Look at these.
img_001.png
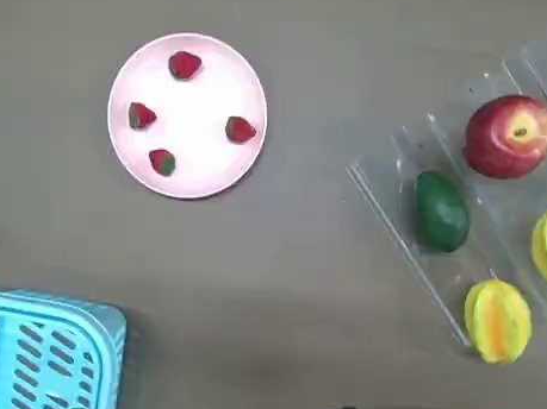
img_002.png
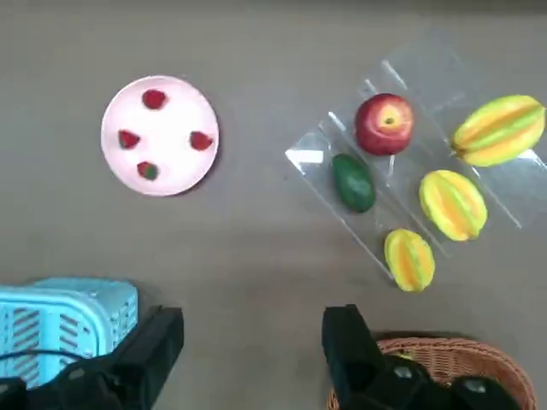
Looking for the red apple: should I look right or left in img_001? right
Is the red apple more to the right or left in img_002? right
